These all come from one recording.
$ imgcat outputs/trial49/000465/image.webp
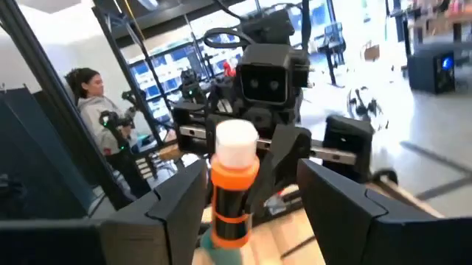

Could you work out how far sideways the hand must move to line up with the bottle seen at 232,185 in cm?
Around 1.2 cm to the left.
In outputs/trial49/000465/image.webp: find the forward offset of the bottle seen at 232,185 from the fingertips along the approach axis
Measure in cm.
About 3.4 cm.
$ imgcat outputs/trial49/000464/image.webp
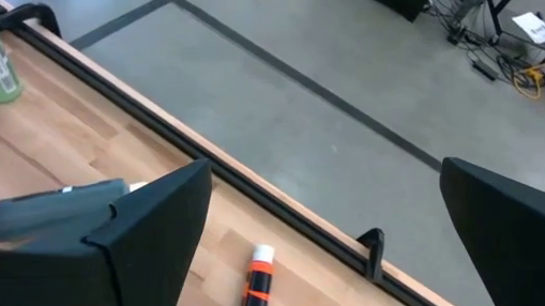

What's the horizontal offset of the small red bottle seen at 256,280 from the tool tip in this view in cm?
Something like 7.0 cm to the left.
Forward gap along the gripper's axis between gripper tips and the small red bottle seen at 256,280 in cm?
24.3 cm ahead.
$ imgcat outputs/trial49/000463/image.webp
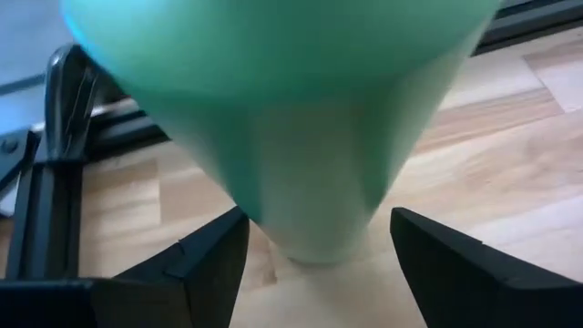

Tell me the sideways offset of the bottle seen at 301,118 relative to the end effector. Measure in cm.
0.9 cm to the left to line up with the bottle seen at 301,118.
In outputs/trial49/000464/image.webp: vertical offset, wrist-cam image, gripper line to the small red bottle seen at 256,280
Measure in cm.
That's 29.5 cm down, gripper frame.
